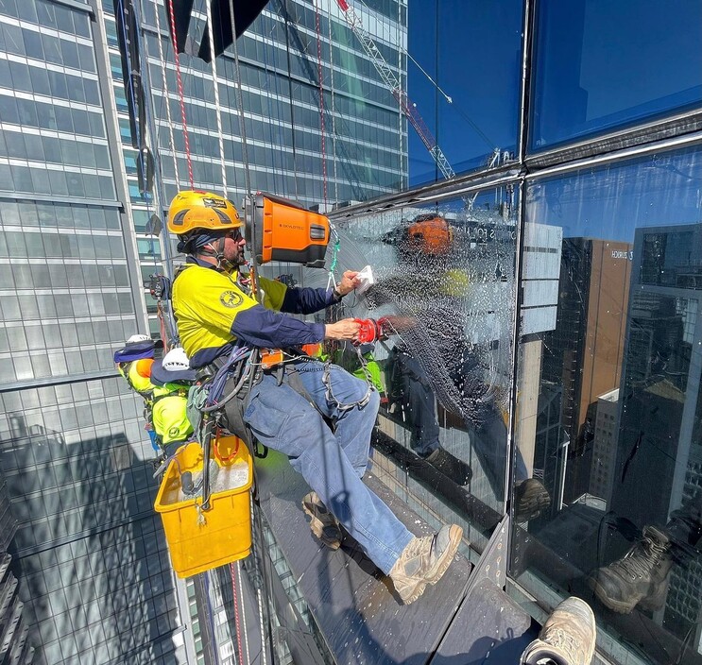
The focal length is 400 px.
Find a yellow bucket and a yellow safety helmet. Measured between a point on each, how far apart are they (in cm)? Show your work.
Yellow bucket: at (220, 514), depth ≈ 138.7 cm
Yellow safety helmet: at (201, 213), depth ≈ 141.0 cm
Offset across the image ≈ 104.4 cm
Depth offset = 141.0 − 138.7 = 2.3 cm
Straight-line distance = √(offset across the image² + depth offset²) = √(104.4² + 2.3²) = 104.4 cm
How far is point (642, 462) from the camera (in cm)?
101.4
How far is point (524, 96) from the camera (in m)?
1.070
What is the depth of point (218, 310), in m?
1.250
